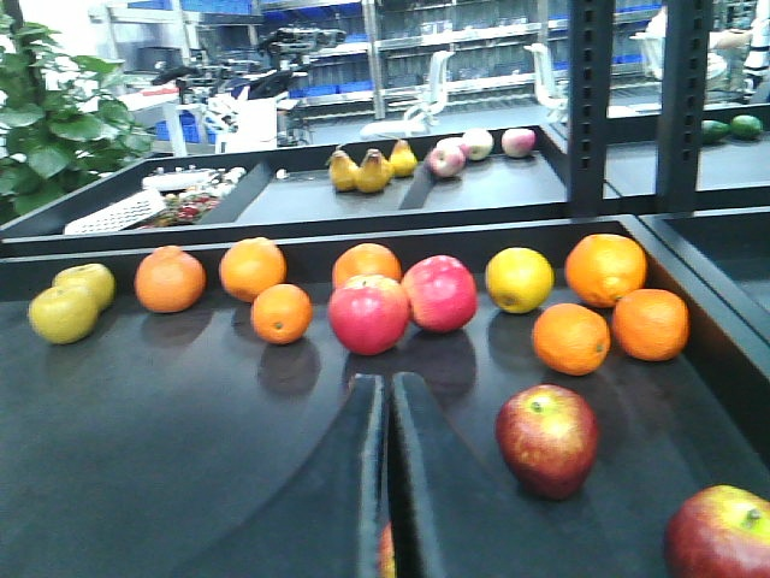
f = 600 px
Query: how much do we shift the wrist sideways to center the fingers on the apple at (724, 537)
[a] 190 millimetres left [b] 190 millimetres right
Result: b
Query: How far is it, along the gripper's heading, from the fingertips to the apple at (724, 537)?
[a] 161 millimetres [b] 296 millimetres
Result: a
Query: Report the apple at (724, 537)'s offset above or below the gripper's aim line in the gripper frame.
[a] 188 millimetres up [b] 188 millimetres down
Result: b
